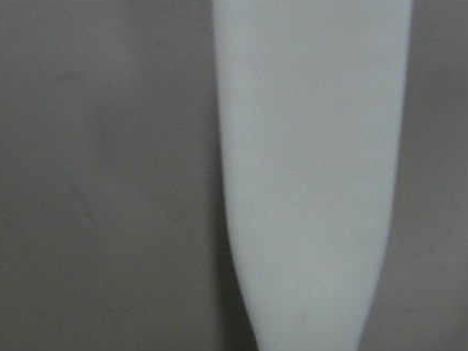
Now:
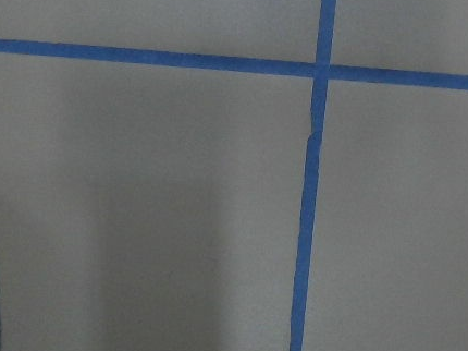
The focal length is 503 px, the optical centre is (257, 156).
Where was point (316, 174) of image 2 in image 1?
out of view
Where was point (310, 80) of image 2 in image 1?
out of view
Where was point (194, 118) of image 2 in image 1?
out of view
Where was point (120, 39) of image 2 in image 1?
out of view
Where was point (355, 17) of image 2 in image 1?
out of view
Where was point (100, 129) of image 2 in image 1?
out of view
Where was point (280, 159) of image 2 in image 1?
out of view
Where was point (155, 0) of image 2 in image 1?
out of view
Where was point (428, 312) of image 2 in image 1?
out of view
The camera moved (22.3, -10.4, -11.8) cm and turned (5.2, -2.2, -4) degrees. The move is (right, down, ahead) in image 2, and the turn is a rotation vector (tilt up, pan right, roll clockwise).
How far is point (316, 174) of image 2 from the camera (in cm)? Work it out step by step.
In image 1: out of view, so can't triangulate
Depth by eye ≈ 34.9 cm
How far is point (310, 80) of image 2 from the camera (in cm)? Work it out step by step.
In image 1: out of view, so can't triangulate
Depth by eye ≈ 34.6 cm
